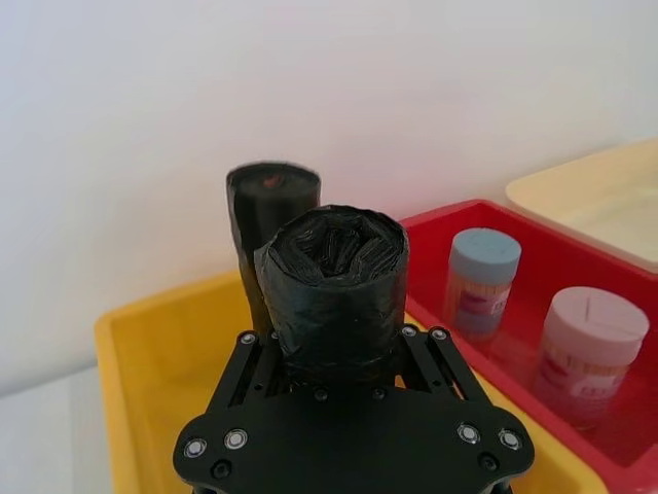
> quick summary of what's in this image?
A black gripper is at a black plastic roll over a yellow bin with another dark roll behind it, next to a red bin holding two lidded jars and a cream-coloured tray or bin at the right.
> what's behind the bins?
A plain, whitish wall is behind them.
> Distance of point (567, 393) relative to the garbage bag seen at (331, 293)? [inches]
8.6 in.
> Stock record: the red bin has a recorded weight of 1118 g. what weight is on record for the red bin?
The recorded weight is 1118 g.
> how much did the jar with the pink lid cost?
Can't tell, no price is visible in the photo.
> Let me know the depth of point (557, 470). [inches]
6.9 in.
